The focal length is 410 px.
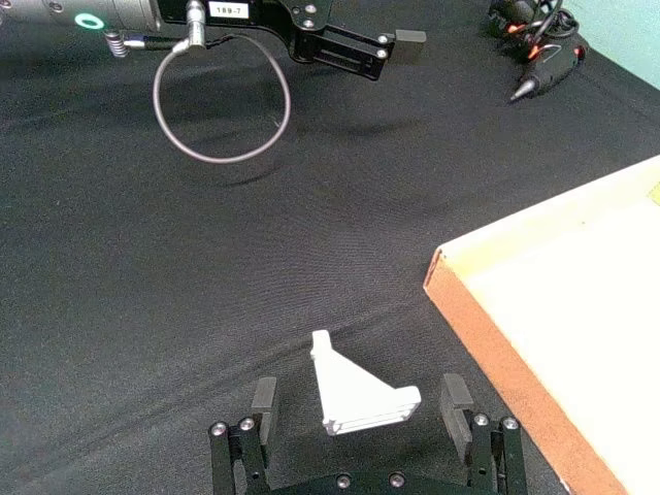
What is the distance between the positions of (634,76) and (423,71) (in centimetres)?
21.1

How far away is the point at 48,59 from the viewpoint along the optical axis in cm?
36.5

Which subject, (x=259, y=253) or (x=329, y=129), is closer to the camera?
(x=259, y=253)

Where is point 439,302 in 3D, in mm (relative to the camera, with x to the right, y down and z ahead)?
(62, 30, 228)

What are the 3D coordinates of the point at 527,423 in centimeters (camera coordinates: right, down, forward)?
(9.4, 8.3, 19.1)

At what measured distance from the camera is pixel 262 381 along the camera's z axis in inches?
5.94

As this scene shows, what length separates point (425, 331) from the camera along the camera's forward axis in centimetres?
22.6

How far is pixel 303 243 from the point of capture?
0.848 feet

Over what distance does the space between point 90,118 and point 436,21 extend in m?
0.365

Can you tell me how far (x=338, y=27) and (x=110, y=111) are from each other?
0.213m

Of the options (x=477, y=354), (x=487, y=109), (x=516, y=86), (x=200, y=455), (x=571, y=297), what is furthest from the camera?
(x=516, y=86)

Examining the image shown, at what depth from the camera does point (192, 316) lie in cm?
22.6

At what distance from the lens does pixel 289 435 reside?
191 mm

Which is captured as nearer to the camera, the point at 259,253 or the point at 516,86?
the point at 259,253

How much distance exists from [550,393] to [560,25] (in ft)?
1.157

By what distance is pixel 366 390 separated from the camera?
171 millimetres

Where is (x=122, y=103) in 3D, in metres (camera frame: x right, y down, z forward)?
(-0.172, -0.120, 0.334)

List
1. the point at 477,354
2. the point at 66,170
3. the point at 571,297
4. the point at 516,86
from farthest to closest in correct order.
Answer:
the point at 516,86 → the point at 66,170 → the point at 571,297 → the point at 477,354

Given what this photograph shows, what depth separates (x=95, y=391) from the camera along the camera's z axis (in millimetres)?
200

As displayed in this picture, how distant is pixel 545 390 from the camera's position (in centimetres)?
17.1

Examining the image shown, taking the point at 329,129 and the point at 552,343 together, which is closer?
the point at 552,343

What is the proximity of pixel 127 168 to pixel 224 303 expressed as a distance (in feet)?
0.451
